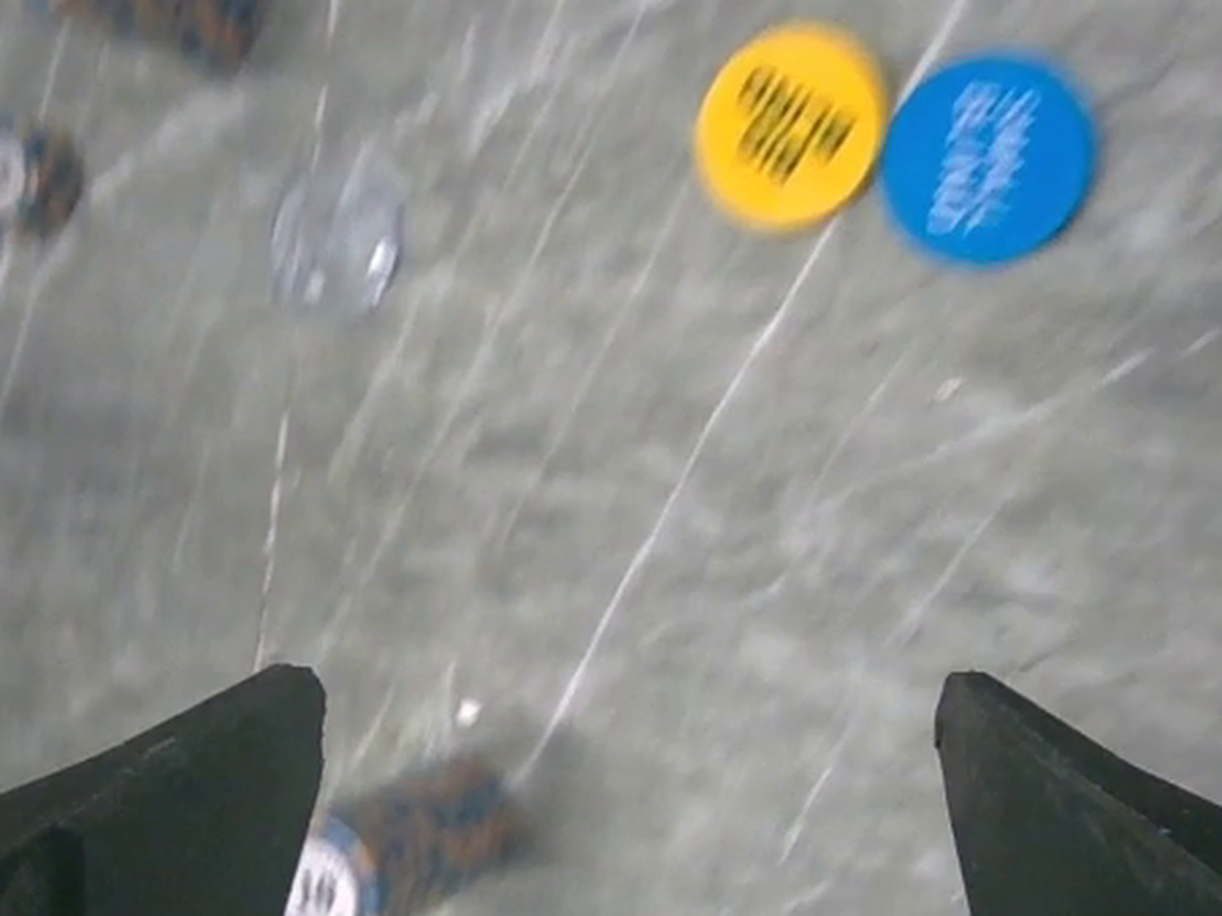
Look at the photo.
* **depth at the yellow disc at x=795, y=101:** 30.1 cm
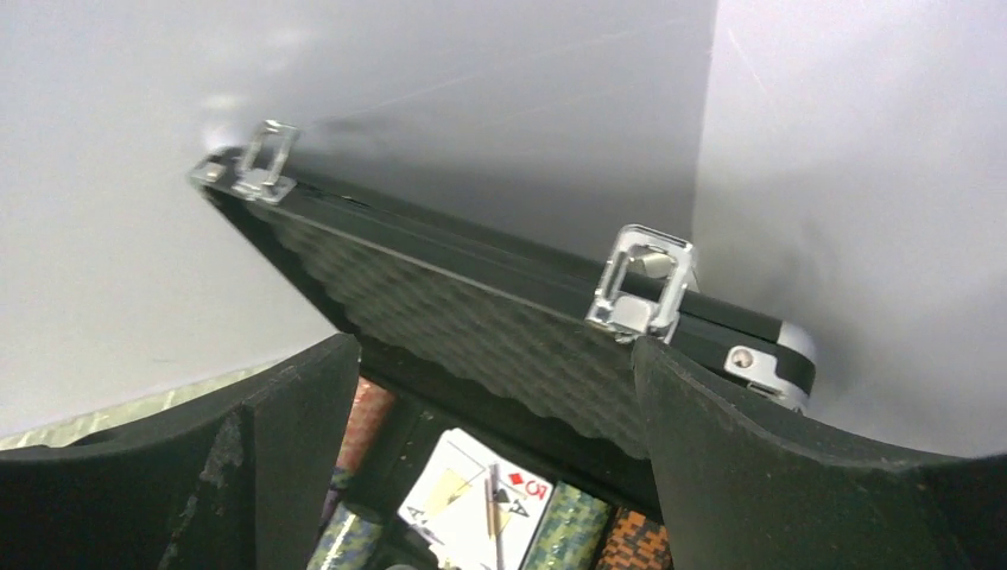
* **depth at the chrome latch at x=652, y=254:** 18.1 cm
